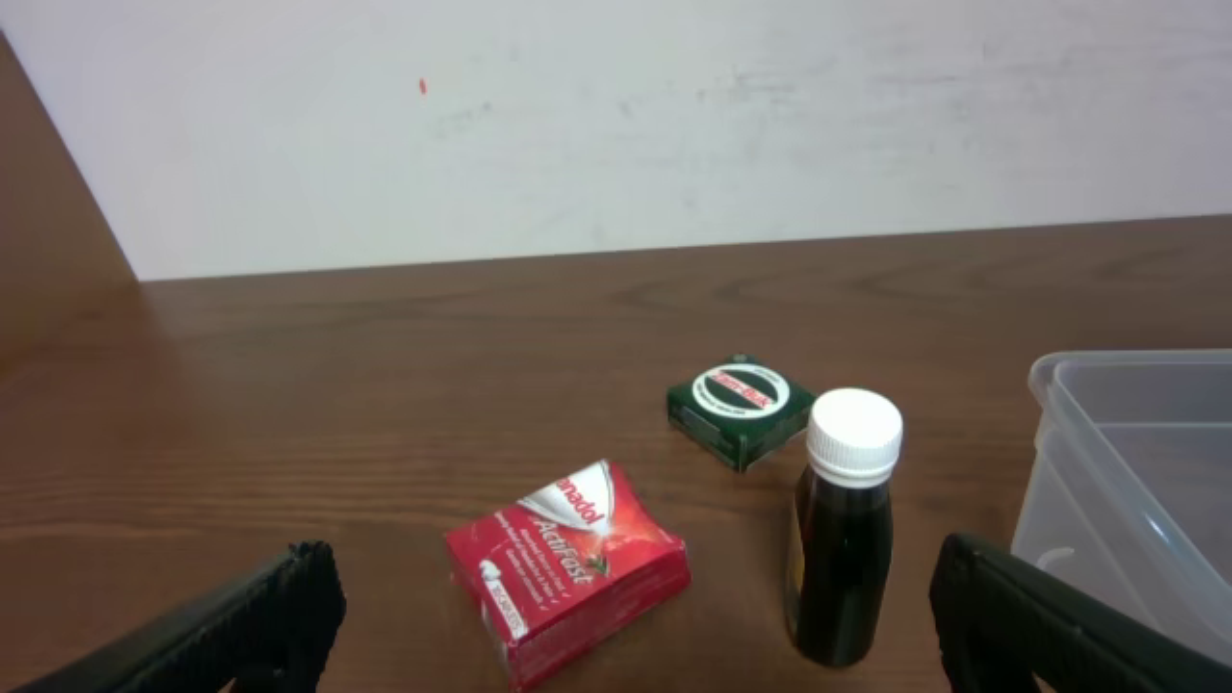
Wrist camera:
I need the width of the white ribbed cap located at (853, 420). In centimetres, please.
2.9 centimetres
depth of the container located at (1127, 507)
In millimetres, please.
205 millimetres
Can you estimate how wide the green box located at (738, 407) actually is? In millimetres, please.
65 millimetres
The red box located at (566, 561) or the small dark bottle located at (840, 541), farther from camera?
the red box
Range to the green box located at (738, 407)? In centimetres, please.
35.7 centimetres
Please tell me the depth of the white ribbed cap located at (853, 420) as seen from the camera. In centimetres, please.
20.7 centimetres
